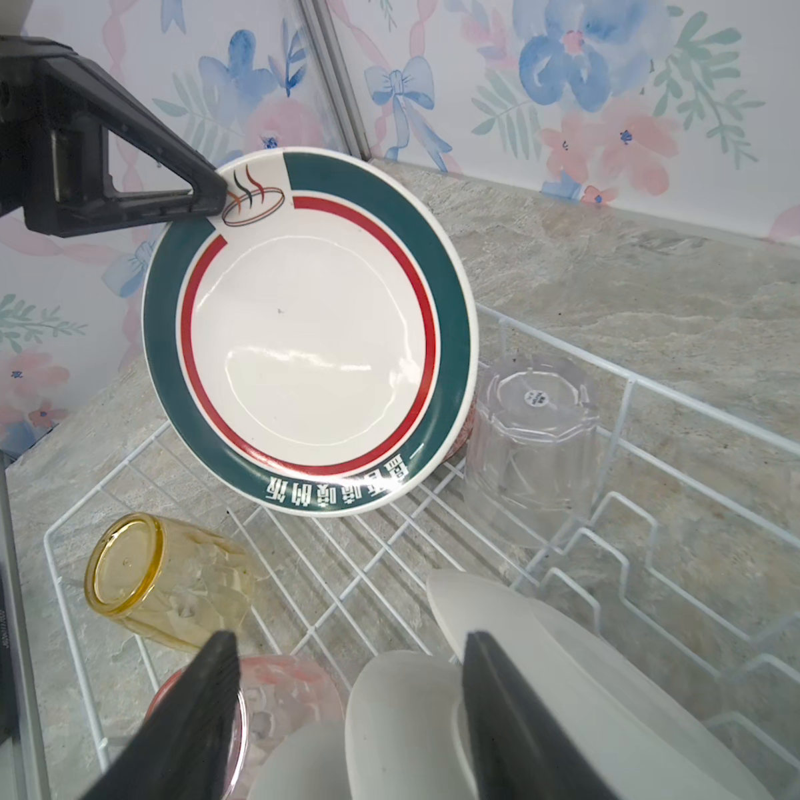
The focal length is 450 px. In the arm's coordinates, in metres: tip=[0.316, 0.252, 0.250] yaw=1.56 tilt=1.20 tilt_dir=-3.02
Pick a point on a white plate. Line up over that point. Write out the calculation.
White plate: pixel (311, 333)
Where the gripper would land: (474, 755)
Gap right in the image ≈ -0.035 m
Gap up in the image ≈ 0.161 m
Image right, in the arm's axes = (cos(yaw), sin(yaw)) = (cos(1.56), sin(1.56)) = (0.011, 1.000)
Image up, in the arm's axes = (-sin(yaw), cos(yaw)) = (-1.000, 0.011)
Move = gap right × image right + gap up × image up = -0.035 × (0.011, 1.000) + 0.161 × (-1.000, 0.011) = (-0.161, -0.033) m
Goal = tip + move = (0.316, 0.252) + (-0.161, -0.033) = (0.155, 0.219) m
Length of the move = √((-0.161)² + (-0.033)²) = 0.164 m
Lined up to begin with (within 0.02 m)? 0.164 ≥ 0.02, so no
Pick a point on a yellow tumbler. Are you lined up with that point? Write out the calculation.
Yellow tumbler: pixel (159, 582)
Where the gripper would land: (474, 755)
Gap right in the image ≈ -0.168 m
Gap up in the image ≈ 0.081 m
Image right, in the arm's axes = (cos(yaw), sin(yaw)) = (cos(1.56), sin(1.56)) = (0.011, 1.000)
Image up, in the arm's axes = (-sin(yaw), cos(yaw)) = (-1.000, 0.011)
Move = gap right × image right + gap up × image up = -0.168 × (0.011, 1.000) + 0.081 × (-1.000, 0.011) = (-0.083, -0.167) m
Goal = tip + move = (0.316, 0.252) + (-0.083, -0.167) = (0.233, 0.085) m
Length of the move = √((-0.083)² + (-0.167)²) = 0.186 m
Lined up (within 0.02 m)? 0.186 ≥ 0.02, so no
